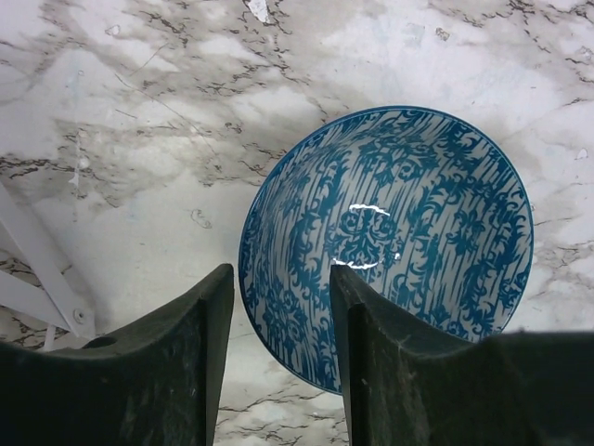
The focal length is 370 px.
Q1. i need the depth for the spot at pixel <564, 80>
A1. 7.6 in.

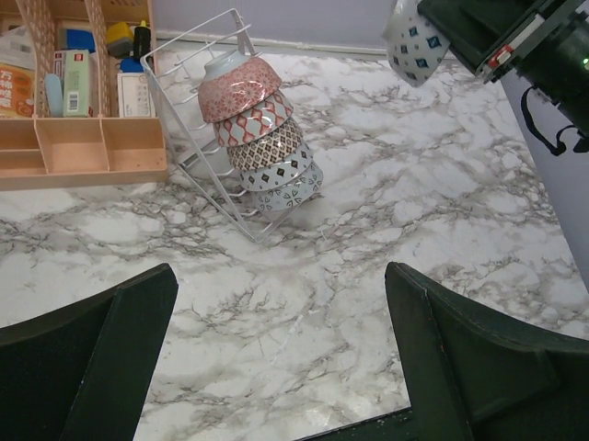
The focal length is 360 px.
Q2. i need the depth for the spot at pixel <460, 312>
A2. 3.5 in.

